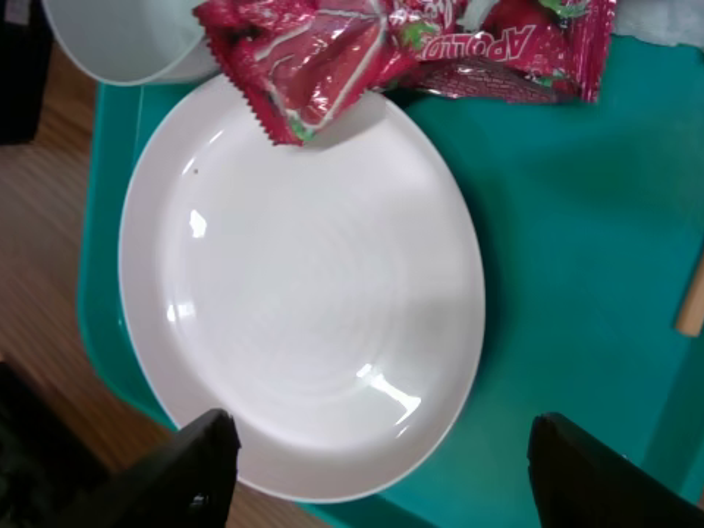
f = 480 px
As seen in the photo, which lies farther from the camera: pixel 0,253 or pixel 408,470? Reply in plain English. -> That would be pixel 0,253.
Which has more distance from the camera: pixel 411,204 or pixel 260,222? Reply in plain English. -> Pixel 260,222 is further.
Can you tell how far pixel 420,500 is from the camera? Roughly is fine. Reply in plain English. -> Estimated at 21 cm.
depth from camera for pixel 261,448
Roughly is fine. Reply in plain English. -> Estimated at 23 cm.
